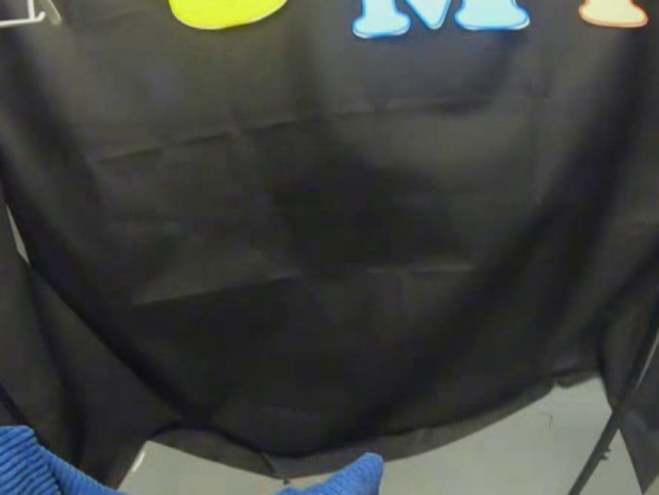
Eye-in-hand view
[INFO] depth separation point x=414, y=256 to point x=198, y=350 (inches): 6
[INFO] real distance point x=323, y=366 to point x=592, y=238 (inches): 31
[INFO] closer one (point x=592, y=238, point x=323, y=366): point x=592, y=238
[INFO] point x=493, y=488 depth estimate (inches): 42
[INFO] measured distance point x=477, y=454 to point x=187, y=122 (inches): 49
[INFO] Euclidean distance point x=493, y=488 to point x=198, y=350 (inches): 37
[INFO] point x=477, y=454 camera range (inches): 47
